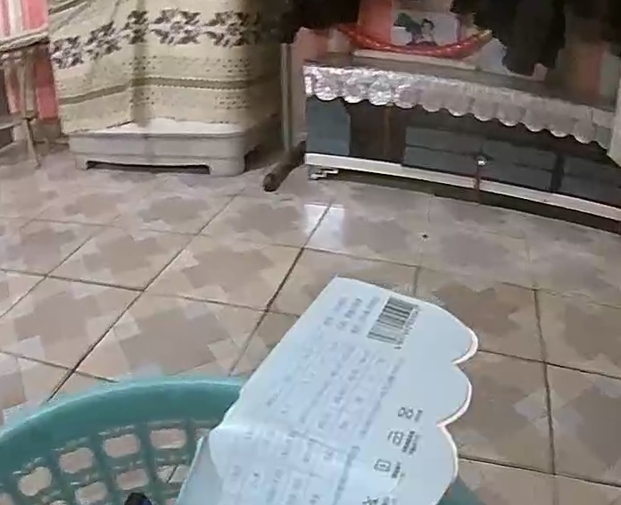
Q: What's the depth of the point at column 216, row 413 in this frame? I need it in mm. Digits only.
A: 241
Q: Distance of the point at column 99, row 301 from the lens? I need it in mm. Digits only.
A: 1209
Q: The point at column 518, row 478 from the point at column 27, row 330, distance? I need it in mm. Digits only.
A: 1039
